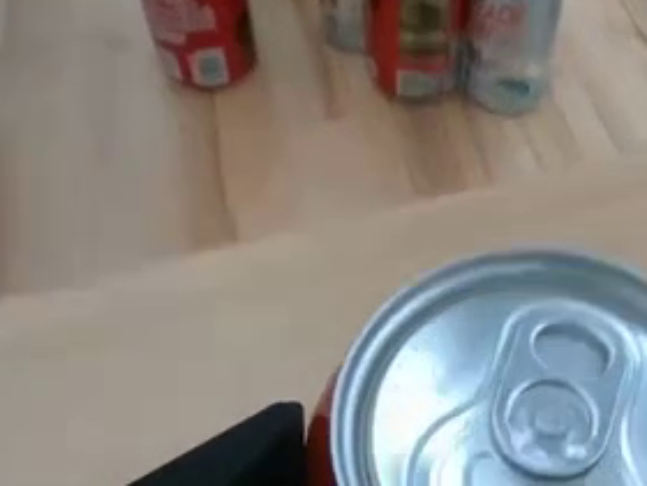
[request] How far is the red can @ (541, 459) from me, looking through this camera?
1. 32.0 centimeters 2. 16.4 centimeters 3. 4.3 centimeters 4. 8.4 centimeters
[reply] 4.
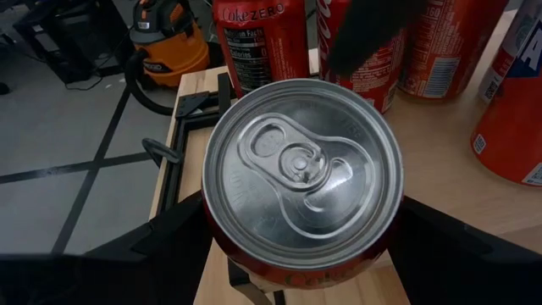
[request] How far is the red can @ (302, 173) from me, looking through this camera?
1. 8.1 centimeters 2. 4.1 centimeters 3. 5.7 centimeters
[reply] 1.
